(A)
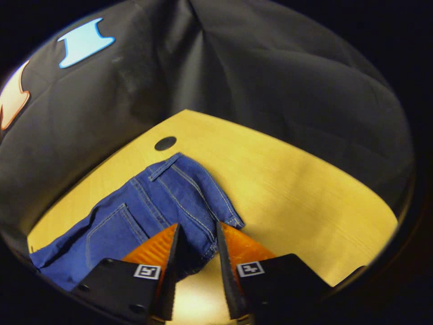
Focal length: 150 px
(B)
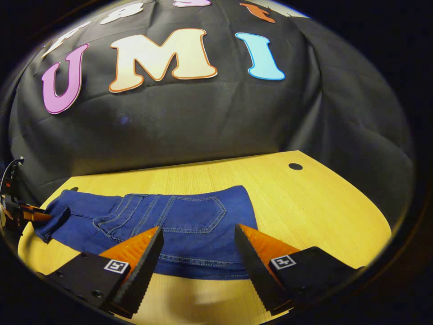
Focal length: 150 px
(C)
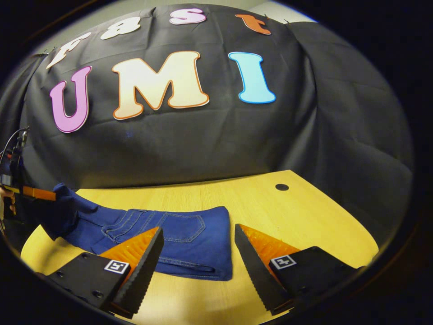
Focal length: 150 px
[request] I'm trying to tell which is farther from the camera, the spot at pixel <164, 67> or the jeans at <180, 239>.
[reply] The spot at pixel <164, 67>
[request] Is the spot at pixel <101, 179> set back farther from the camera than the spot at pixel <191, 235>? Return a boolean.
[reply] True
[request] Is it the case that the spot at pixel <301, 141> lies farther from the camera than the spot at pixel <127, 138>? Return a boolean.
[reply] True
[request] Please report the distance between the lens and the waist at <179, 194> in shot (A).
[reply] Approx. 170 mm
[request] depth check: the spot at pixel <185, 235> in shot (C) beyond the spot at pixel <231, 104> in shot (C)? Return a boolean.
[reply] False
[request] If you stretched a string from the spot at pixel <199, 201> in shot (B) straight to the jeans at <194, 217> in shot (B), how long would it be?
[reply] Approx. 52 mm
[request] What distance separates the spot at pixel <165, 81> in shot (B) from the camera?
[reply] Approx. 379 mm
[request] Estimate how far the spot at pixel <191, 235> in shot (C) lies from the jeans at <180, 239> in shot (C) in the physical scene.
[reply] Approx. 28 mm
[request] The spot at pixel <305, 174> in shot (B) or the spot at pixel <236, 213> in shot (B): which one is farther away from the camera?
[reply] The spot at pixel <305, 174> in shot (B)
